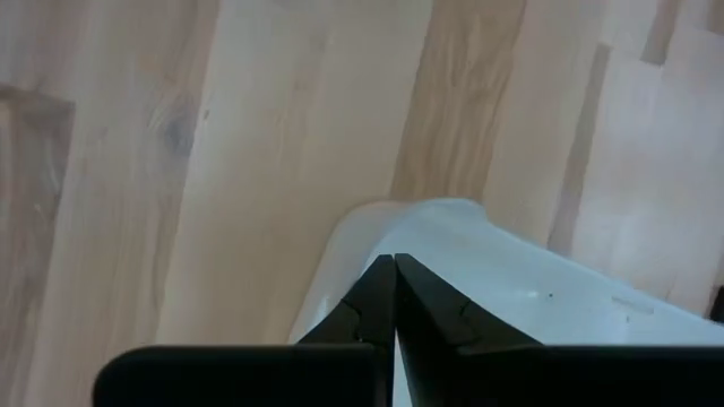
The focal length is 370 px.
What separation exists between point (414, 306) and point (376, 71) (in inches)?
4.63

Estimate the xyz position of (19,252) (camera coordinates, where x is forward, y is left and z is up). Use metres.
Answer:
(0.141, 0.134, -0.018)

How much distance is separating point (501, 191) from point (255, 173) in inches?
4.67

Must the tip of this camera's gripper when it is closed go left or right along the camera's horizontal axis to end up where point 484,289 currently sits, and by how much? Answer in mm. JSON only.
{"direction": "right", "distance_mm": 51}

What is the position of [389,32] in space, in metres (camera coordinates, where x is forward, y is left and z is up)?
(0.162, -0.011, 0.078)

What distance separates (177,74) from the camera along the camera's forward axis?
0.479 feet

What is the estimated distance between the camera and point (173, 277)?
0.154m

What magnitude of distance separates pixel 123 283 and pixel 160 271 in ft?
0.048

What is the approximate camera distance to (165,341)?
15.6 centimetres

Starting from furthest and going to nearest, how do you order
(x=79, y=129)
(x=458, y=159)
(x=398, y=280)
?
(x=458, y=159), (x=79, y=129), (x=398, y=280)

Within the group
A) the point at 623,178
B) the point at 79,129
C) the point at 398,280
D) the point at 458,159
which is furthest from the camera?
the point at 623,178

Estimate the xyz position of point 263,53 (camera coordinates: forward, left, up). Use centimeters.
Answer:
(15.2, 4.2, 6.4)

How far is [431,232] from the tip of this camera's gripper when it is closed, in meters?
0.069

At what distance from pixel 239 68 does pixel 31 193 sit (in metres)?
0.093

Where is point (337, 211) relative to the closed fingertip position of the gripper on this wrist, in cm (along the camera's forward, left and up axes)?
(5.7, 2.2, 1.7)

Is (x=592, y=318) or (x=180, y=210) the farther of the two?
(x=592, y=318)

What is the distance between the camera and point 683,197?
20.9 centimetres

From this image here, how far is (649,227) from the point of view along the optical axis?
0.675 feet

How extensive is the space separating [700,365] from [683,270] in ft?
0.787

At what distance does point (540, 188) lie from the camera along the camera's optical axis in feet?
0.615

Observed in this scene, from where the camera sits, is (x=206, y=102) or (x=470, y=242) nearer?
(x=206, y=102)

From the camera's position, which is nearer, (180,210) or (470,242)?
(180,210)

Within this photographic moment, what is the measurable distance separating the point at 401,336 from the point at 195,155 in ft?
0.371

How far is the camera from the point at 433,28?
0.546ft

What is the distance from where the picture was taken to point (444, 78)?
170 mm

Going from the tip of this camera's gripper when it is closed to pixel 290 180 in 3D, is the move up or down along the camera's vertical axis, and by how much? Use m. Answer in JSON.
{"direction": "up", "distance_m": 0.031}

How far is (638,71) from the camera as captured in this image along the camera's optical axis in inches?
7.58
